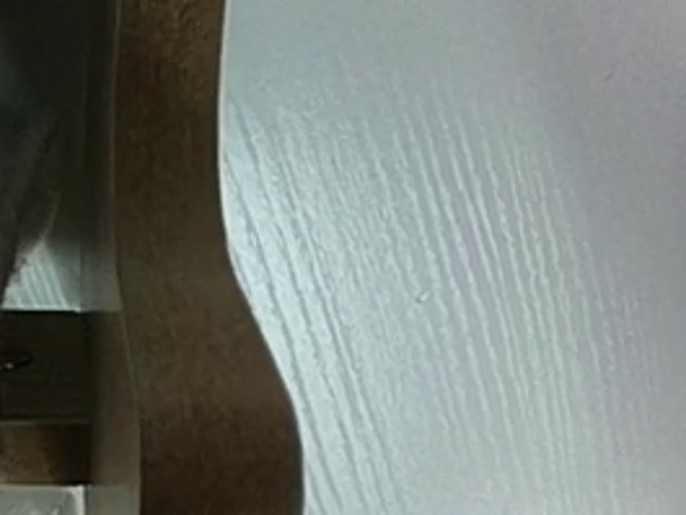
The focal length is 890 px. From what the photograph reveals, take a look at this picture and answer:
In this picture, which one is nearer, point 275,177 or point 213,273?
point 213,273

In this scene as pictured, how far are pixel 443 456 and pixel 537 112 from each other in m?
0.10

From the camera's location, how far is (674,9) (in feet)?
0.72

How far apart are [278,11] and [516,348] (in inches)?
4.51

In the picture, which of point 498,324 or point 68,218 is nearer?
point 68,218

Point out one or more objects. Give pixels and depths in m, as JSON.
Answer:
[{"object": "plywood footboard", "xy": [187, 122], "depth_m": 0.088}]

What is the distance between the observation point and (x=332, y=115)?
0.696 ft

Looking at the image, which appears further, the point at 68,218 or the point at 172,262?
the point at 68,218

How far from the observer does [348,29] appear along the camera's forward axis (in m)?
0.20

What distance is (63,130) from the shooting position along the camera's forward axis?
19.9cm

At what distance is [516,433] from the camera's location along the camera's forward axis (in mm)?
260

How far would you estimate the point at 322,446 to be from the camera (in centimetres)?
24.7

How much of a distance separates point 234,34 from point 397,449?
12.5 centimetres

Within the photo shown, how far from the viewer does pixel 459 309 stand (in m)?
0.24

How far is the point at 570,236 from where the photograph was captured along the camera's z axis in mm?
239

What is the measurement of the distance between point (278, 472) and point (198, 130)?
0.04 meters

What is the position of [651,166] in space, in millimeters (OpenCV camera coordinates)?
(86, -24, 236)

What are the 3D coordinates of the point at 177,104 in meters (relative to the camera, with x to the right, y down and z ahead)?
(-0.017, -0.015, 0.088)
